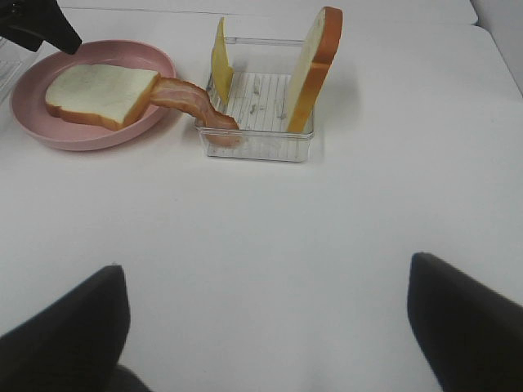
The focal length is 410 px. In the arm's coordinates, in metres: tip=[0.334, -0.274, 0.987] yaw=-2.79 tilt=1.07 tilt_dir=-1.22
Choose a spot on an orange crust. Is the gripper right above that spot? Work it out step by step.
Orange crust: pixel (328, 48)
Going straight down, the gripper lands: below the picture
Error right in the picture ≈ 0.072 m
Error up in the picture ≈ 0.306 m
Picture right, in the arm's axes = (cos(yaw), sin(yaw)) = (cos(-2.79), sin(-2.79)) = (-0.939, -0.344)
Picture up, in the arm's axes = (-sin(yaw), cos(yaw)) = (0.344, -0.939)
Move = error right * picture right + error up * picture up = 0.072 * (-0.939, -0.344) + 0.306 * (0.344, -0.939) = (0.038, -0.312) m
New position = tip + move = (0.334, -0.274) + (0.038, -0.312) = (0.372, -0.586) m
Length of the move = sqrt(0.038^2 + (-0.312)^2) = 0.314 m
Lined up (within 0.02 m)? 0.314 >= 0.02, so no
